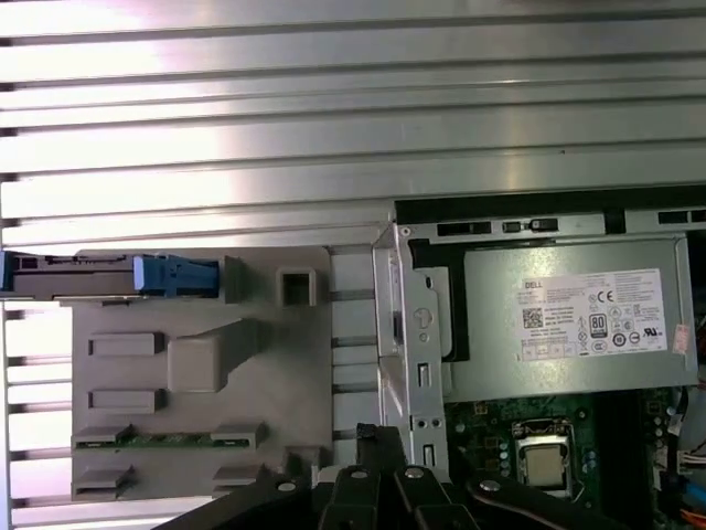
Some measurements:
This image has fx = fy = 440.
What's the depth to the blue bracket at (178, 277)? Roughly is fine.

26 centimetres

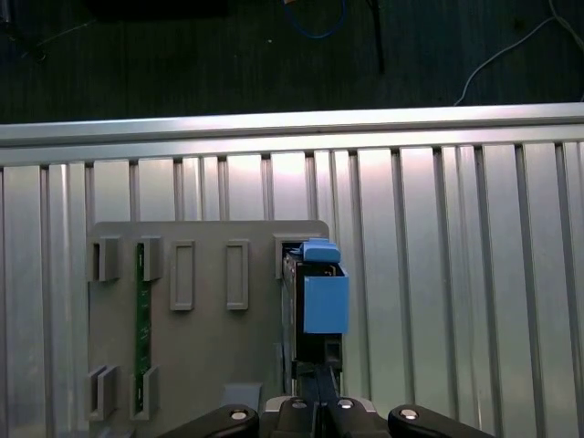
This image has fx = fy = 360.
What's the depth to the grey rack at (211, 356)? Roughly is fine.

31 centimetres

